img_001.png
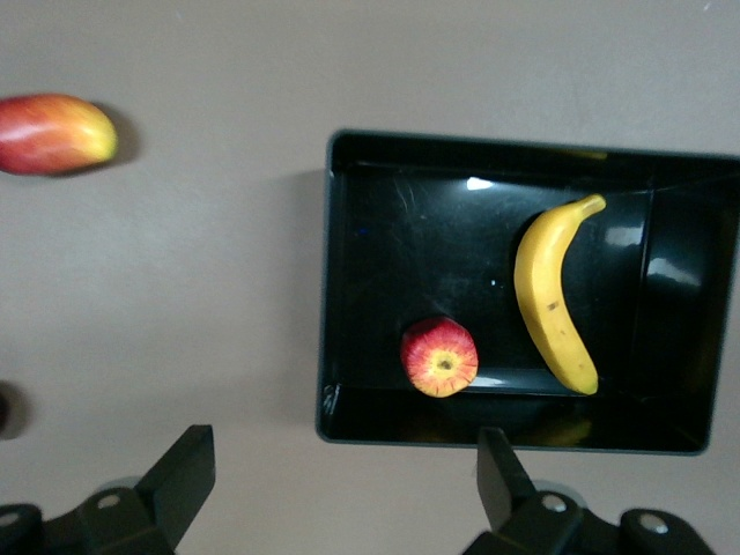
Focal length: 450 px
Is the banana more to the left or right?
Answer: right
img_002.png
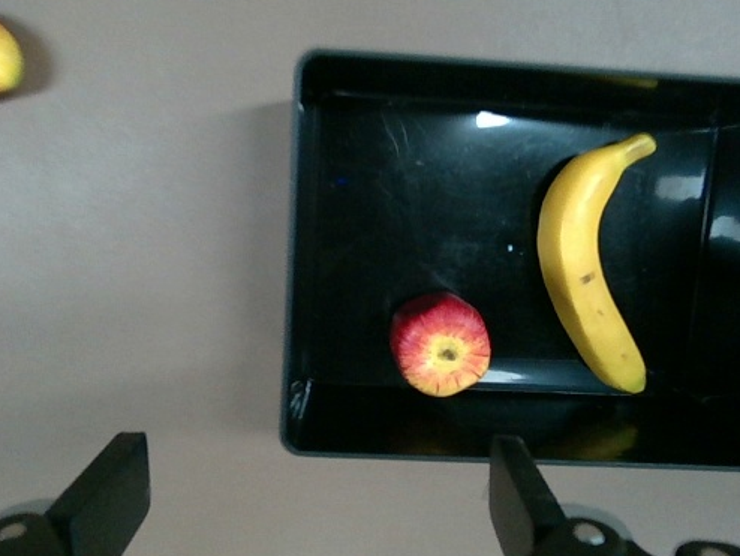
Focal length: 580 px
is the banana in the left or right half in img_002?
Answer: right
